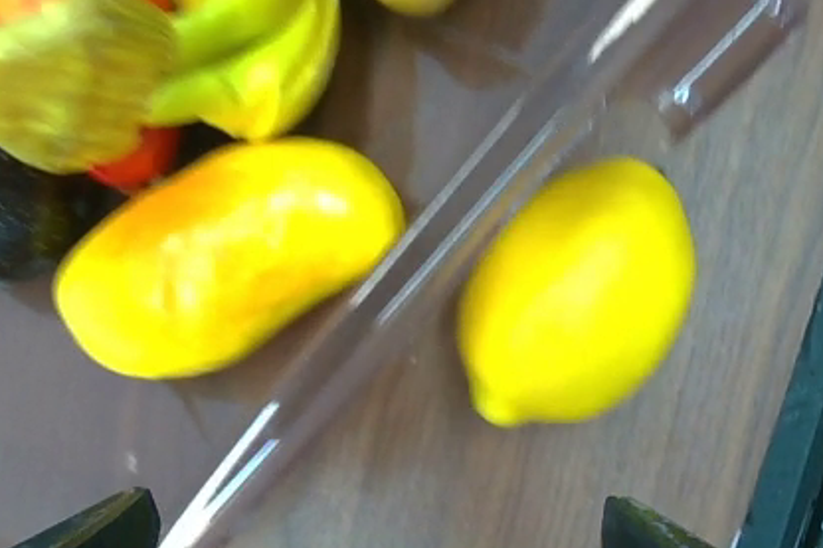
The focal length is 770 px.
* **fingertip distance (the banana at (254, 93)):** 5 in.
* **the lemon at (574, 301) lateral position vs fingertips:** 2 in to the right.
